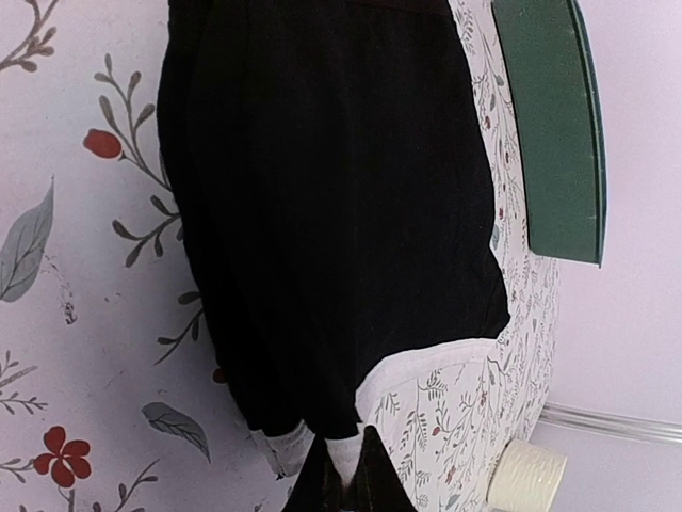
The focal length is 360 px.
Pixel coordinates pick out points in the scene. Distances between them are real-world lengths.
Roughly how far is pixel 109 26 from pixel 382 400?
7.51 inches

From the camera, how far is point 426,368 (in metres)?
0.20

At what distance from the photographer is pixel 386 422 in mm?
179

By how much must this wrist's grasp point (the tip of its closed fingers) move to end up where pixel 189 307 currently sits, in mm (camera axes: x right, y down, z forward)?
(-46, -36, 6)

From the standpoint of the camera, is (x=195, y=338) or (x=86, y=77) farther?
(x=195, y=338)

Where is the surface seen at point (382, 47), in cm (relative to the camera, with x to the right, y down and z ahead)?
(1.7, -9.0, 14.1)

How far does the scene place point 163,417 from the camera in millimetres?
92

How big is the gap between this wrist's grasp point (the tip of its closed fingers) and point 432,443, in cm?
16.7

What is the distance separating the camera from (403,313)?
0.16m

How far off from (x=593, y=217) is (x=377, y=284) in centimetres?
27.9

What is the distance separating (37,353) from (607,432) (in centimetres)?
85.0

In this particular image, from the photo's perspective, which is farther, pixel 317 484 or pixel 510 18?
pixel 510 18

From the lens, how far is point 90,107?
0.07 m

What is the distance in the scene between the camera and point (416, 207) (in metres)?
0.16

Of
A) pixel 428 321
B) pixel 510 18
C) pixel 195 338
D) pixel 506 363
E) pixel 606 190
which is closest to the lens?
pixel 195 338

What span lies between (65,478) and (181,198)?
0.292 ft

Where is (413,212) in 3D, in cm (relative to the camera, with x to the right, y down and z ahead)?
(3.1, -1.8, 15.7)

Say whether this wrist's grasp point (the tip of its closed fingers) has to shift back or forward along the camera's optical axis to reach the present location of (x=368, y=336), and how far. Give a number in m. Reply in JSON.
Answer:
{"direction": "forward", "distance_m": 0.053}

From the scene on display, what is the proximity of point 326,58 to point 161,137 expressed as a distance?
0.205 ft

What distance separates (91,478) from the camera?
0.07 meters

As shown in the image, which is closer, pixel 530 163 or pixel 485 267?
pixel 485 267

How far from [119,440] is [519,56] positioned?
0.40 meters

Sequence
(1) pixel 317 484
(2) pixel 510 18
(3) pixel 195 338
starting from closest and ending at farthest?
(1) pixel 317 484, (3) pixel 195 338, (2) pixel 510 18

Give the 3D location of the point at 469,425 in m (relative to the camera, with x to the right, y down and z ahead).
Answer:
(0.109, 0.148, 0.277)

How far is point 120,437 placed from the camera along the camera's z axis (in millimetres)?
82

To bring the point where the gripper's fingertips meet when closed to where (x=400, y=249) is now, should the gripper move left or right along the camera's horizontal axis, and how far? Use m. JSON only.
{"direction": "right", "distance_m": 0.023}

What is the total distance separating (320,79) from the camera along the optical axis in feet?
0.37
